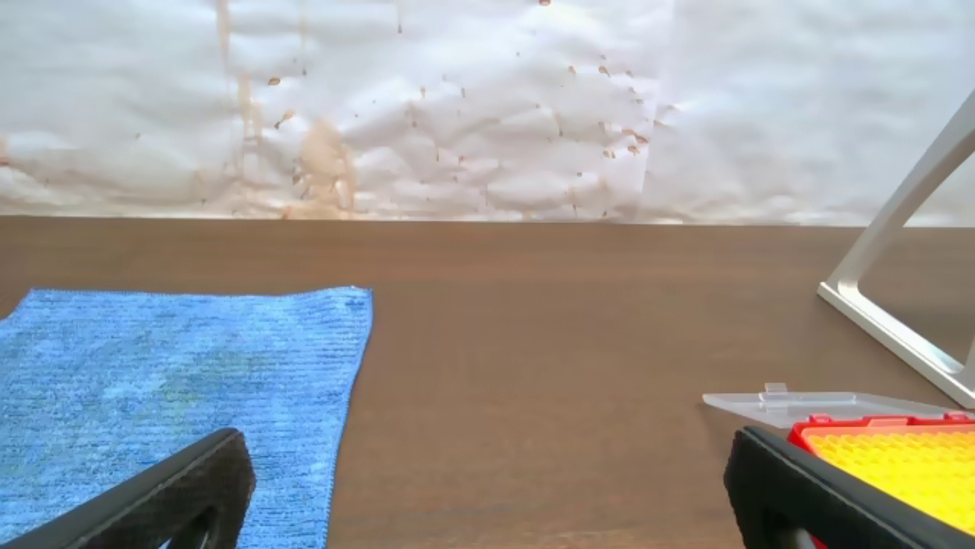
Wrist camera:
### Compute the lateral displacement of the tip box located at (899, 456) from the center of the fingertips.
21.1 centimeters to the right

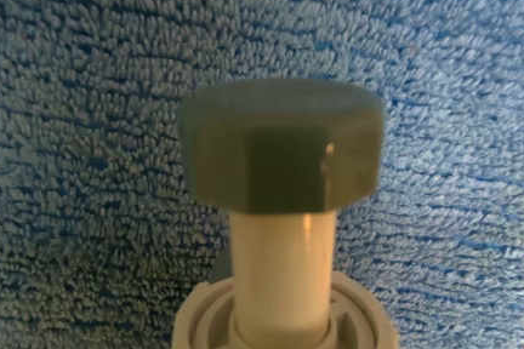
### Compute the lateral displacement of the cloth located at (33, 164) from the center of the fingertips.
4.3 centimeters to the left

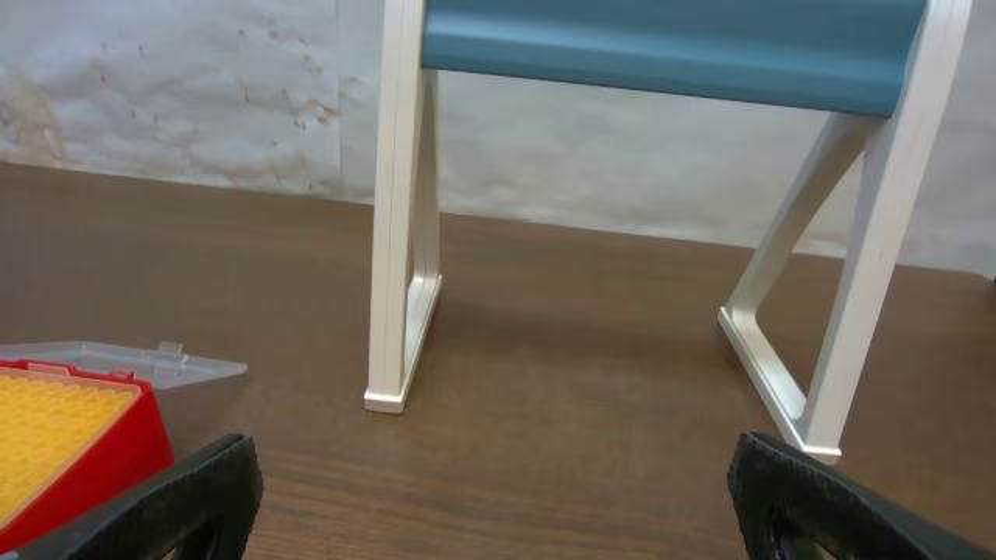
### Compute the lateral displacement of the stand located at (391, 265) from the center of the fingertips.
6.7 centimeters to the left

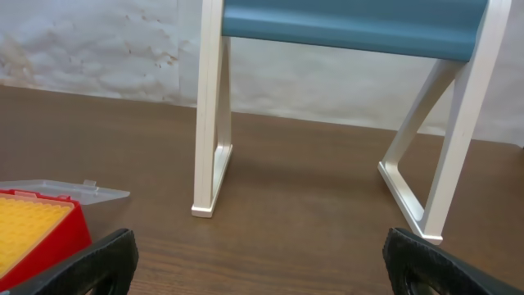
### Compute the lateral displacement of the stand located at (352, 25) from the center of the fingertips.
9.0 centimeters to the right

